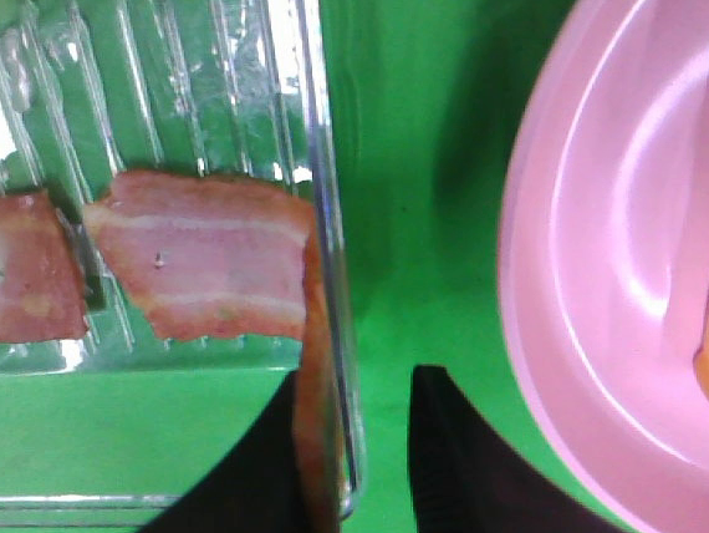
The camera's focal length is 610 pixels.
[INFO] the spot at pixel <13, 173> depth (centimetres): 16.0
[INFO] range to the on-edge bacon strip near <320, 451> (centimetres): 8.7
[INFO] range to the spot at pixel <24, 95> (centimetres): 15.1
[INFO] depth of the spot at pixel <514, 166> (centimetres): 12.0
